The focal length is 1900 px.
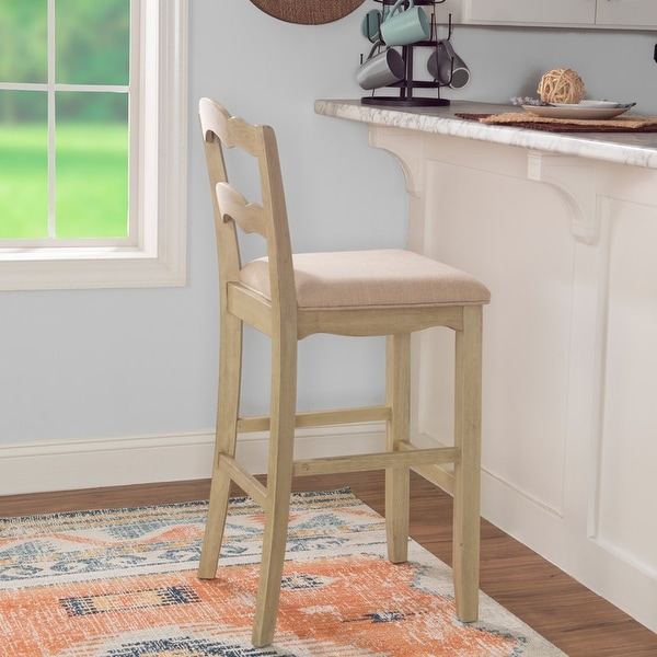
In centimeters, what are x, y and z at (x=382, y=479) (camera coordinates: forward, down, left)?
(557, 44, -16)

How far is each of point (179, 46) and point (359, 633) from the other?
1932 millimetres

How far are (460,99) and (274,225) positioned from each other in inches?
89.3

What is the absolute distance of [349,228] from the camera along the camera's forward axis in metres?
5.65

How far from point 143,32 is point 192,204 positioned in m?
0.49

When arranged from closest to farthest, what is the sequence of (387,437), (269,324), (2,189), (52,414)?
(269,324)
(387,437)
(52,414)
(2,189)

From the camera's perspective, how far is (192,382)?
5489 millimetres

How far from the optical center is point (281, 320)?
3.58 meters

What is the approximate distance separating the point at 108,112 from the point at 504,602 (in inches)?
1307

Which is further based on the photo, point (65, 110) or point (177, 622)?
point (65, 110)

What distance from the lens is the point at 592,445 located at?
4236 millimetres

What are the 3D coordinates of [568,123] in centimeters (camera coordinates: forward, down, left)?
(403, -44, -51)

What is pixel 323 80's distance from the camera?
5462 millimetres

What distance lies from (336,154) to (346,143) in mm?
45

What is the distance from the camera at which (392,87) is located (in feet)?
17.8

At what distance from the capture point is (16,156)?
35.4 metres

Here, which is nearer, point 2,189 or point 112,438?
point 112,438

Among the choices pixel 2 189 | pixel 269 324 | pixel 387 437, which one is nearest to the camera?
pixel 269 324

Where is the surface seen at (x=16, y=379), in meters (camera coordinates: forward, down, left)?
(5.19, 0.14, 0.85)

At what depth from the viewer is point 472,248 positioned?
5105mm

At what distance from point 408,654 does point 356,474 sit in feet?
6.27

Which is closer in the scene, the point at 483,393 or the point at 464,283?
the point at 464,283

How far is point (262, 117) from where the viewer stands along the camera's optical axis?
17.7 ft
